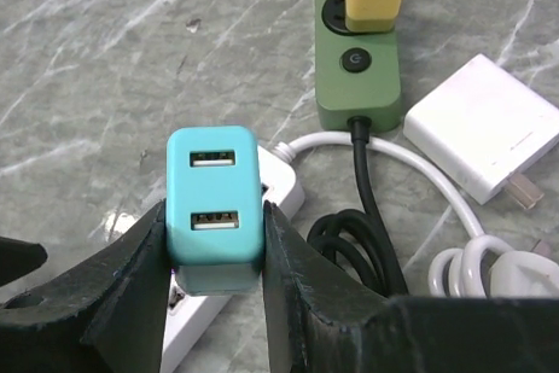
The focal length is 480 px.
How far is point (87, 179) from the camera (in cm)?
31.8
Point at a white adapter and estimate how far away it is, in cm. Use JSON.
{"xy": [483, 127], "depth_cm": 23.0}
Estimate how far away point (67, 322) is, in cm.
6.2
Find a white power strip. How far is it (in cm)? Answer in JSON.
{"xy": [191, 314], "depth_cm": 23.4}
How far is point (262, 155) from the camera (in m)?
0.256
